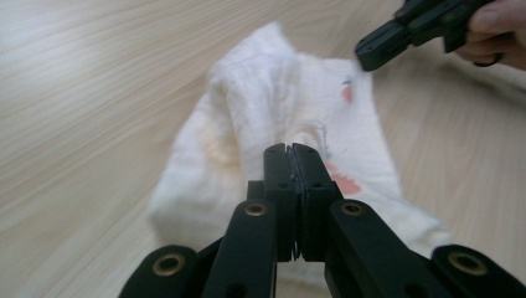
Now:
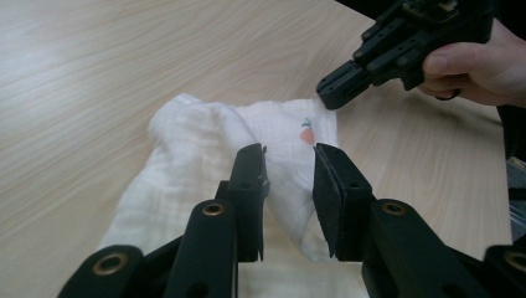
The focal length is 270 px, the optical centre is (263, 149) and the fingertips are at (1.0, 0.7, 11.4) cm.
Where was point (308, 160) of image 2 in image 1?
[347, 119]
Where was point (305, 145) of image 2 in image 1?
[345, 104]
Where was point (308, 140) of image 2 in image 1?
[347, 99]
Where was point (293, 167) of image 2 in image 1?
[334, 123]
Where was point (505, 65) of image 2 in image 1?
out of view
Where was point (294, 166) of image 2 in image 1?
[336, 123]
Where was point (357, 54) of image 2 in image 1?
[400, 13]
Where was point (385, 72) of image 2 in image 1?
[428, 30]
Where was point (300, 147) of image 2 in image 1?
[341, 104]
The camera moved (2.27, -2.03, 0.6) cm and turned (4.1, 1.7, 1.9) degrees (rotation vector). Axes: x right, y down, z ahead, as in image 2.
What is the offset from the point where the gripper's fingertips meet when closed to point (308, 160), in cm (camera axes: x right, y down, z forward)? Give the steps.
Same point in image 1: (347, 119)
Lens distortion: small
Corrected for the turn = (347, 119) rotated by (-4.1, -1.7, -1.9) degrees = (337, 136)
Shift in x = 337 - 308 = 29 px
Pixels from centre = 337 - 263 = 74 px
Depth = (focal length * move right - pixels from centre * move ahead) / shift = (270 * 2.27 - 74 * 0.6) / 29 = (612.9 - 44.4) / 29 = 568.5 / 29 = 19.6 cm
Right of the camera = (x - centre x) * depth / focal length = (308 - 263) * 19.6 / 270 = 3.3 cm
Down from the camera = (y - centre y) * depth / focal length = (160 - 149) * 19.6 / 270 = 0.8 cm
Offset = (right, down, depth) - fingertips = (3.3, 0.8, 19.6) - (1.0, 0.7, 11.4) = (2.3, 0.1, 8.2) cm
Between the fingers? no
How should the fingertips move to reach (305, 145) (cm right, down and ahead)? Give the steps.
Same point in image 1: (345, 104)
Lens distortion: small
Corrected for the turn = (345, 104) rotated by (-4.1, -1.7, -1.9) degrees = (334, 121)
Shift in x = 334 - 305 = 29 px
Pixels from centre = 334 - 263 = 71 px
Depth = (focal length * move right - pixels from centre * move ahead) / shift = (270 * 2.27 - 71 * 0.6) / 29 = (612.9 - 42.6) / 29 = 570.3 / 29 = 19.7 cm
Right of the camera = (x - centre x) * depth / focal length = (305 - 263) * 19.7 / 270 = 3.1 cm
Down from the camera = (y - centre y) * depth / focal length = (145 - 149) * 19.7 / 270 = -0.3 cm
Offset = (right, down, depth) - fingertips = (3.1, -0.3, 19.7) - (1.0, 0.7, 11.4) = (2.1, -1.0, 8.3) cm
Between the fingers? no
